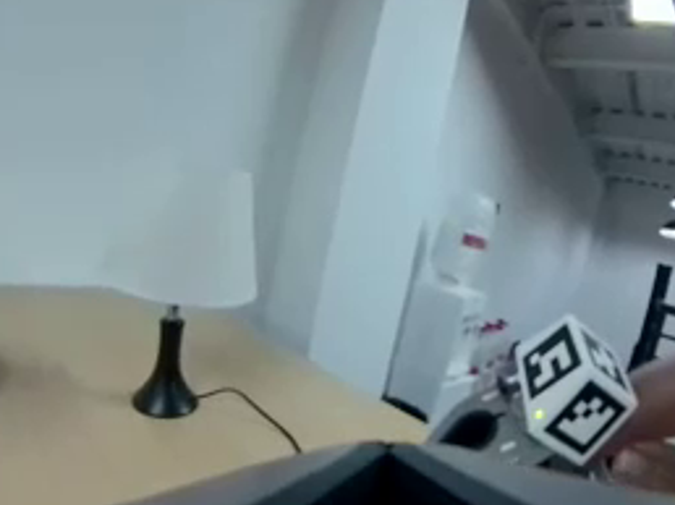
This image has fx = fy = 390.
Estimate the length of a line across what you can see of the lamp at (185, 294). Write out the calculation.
Real size ≈ 15.1 cm
Edges: (134, 294), (255, 294)
Size in the image = 255 − 134 = 121 px
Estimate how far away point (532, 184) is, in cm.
302.0
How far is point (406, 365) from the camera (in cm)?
178.1
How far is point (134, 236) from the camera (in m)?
0.423
